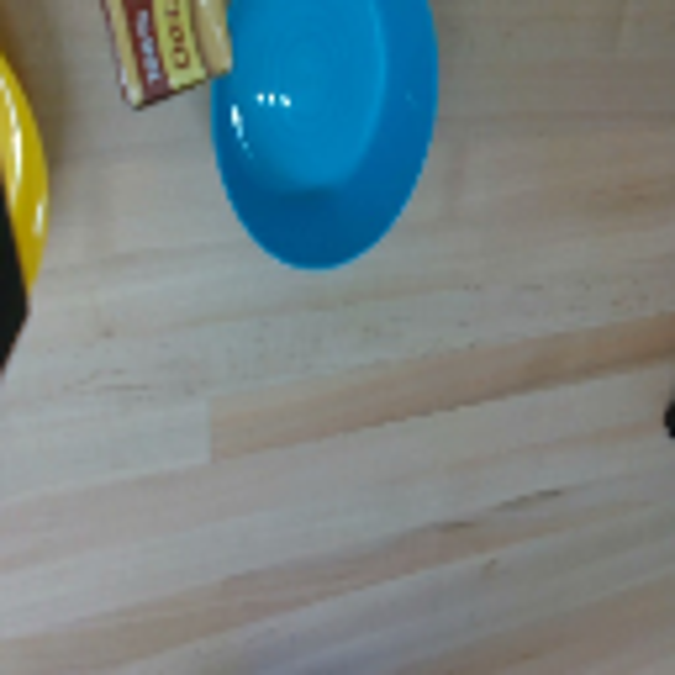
| estimated depth of the blue bowl at (324, 134) | 374 millimetres |
| the spot at pixel (282, 377) distance from viewpoint | 422 millimetres |
| the spot at pixel (419, 598)–the blue bowl at (324, 134) distance | 288 millimetres |
